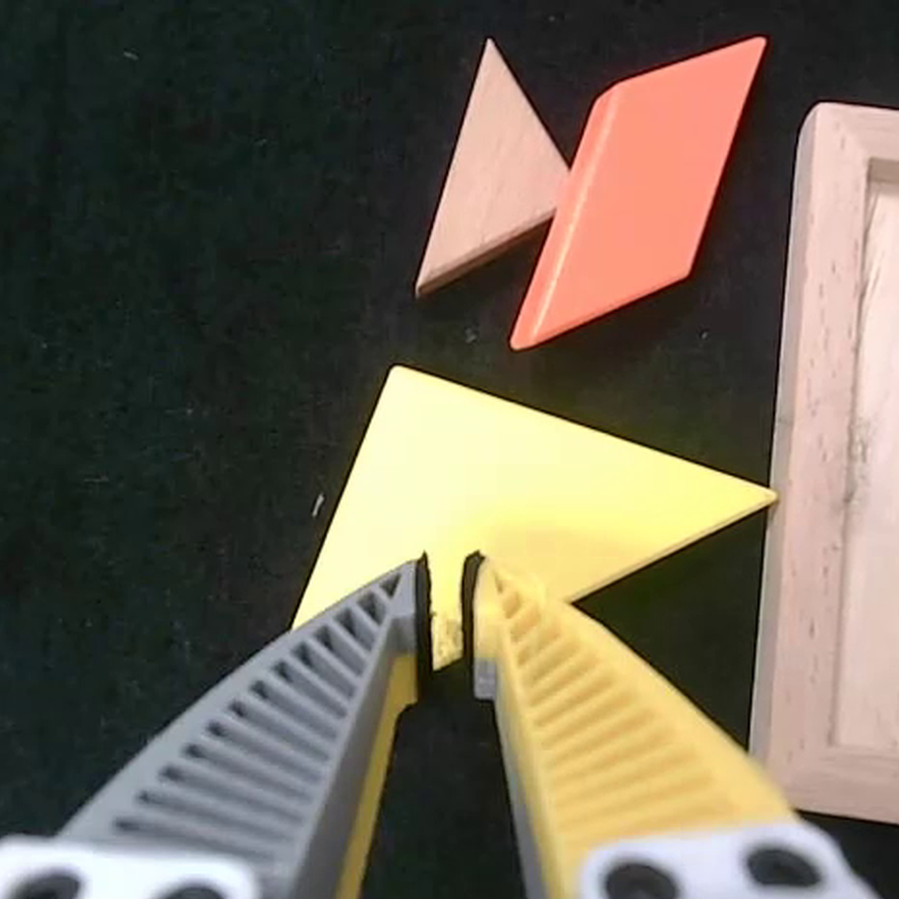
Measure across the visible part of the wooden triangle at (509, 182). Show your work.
True size ~ 2.1 cm
Edges: (451, 165), (562, 198)
Size in the image = sqrt((562 - 451)**2 + (198 - 165)**2) = 116 px
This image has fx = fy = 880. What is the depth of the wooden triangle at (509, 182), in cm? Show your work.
Distance from the camera = focal length * true size / size in the image = 880 * 2.1 / 116 = 15.9 cm
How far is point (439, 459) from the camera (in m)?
0.14
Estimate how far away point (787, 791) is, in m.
0.14
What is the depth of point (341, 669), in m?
0.10
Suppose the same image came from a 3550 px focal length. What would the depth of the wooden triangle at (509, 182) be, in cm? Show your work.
Distance from the camera = focal length * true size / size in the image = 3550 * 2.1 / 116 = 64.3 cm
